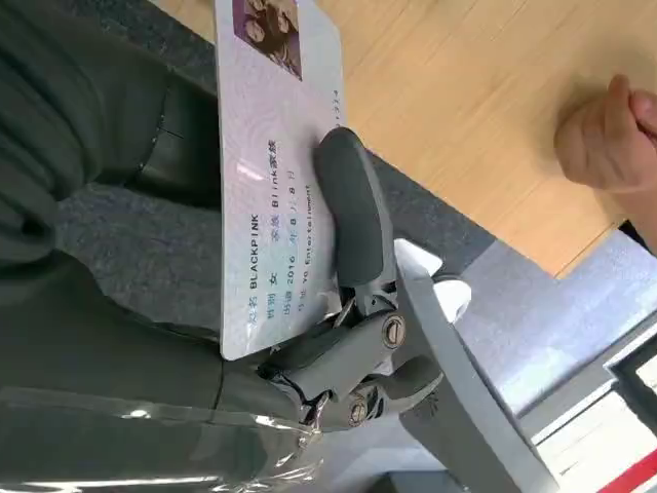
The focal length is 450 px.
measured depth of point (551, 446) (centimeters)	301.6
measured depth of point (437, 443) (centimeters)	111.5
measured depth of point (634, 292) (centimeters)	234.7
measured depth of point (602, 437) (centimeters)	282.2
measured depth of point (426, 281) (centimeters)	153.6
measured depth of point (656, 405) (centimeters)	261.9
